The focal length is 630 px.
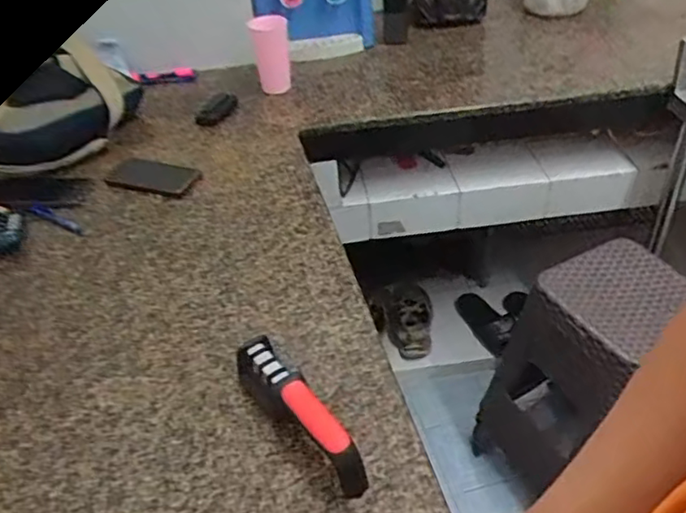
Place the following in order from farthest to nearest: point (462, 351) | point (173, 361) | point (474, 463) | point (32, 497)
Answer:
point (462, 351) > point (474, 463) > point (173, 361) > point (32, 497)

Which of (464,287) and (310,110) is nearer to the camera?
(310,110)

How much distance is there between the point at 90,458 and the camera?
68.3 centimetres

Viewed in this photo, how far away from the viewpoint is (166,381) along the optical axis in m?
0.763

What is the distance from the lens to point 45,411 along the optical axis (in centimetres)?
73.6

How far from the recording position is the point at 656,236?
1396 millimetres

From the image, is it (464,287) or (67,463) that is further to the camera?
(464,287)

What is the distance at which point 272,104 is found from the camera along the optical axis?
1282 mm

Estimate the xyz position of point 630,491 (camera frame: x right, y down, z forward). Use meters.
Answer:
(0.182, 0.149, 0.400)

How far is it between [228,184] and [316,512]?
0.638 meters

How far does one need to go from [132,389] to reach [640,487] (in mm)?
565

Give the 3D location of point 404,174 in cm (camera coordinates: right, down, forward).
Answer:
(13.4, -18.0, 137.8)

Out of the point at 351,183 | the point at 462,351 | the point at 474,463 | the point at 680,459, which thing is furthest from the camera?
the point at 462,351

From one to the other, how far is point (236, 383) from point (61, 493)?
214mm

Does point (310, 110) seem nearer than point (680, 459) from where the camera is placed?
No

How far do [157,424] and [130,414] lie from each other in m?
0.039

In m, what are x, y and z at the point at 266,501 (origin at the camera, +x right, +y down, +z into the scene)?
(-0.077, 0.244, 0.629)

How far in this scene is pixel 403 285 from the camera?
6.240ft

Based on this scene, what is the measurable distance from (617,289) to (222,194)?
0.763 meters

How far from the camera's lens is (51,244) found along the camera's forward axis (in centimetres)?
99.7

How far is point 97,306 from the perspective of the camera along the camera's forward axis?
882 millimetres

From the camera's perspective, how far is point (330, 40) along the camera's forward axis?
147.1 cm

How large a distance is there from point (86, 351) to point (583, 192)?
1.093 meters
